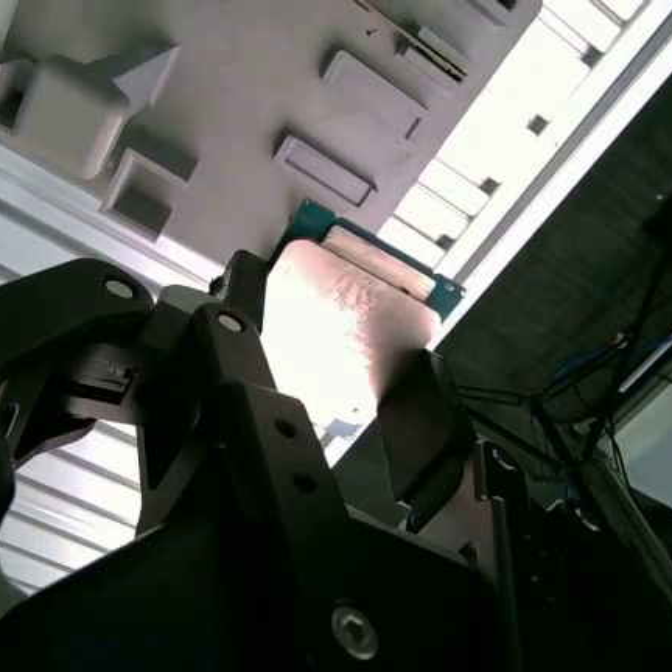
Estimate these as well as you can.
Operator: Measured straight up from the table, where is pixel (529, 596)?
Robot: Relative to the table, the height of pixel (529, 596) is 290 millimetres.
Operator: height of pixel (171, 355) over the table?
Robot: Measured up from the table, pixel (171, 355) is at 251 millimetres.
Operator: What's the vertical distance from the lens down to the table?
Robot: The lens's height over the table is 344 millimetres.
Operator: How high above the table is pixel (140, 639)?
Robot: Pixel (140, 639) is 307 millimetres above the table.
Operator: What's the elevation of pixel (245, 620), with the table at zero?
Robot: Pixel (245, 620) is 301 millimetres above the table.
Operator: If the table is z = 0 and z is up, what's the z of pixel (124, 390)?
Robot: Measured up from the table, pixel (124, 390) is at 255 millimetres.
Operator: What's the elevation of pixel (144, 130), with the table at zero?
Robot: Relative to the table, the height of pixel (144, 130) is 0 millimetres.
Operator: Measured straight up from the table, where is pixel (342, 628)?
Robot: Relative to the table, the height of pixel (342, 628) is 304 millimetres.
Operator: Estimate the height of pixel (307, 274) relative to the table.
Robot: Relative to the table, the height of pixel (307, 274) is 214 millimetres.
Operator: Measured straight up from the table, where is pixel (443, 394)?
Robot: Relative to the table, the height of pixel (443, 394) is 229 millimetres.
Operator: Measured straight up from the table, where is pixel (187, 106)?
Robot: Pixel (187, 106) is 0 millimetres above the table.
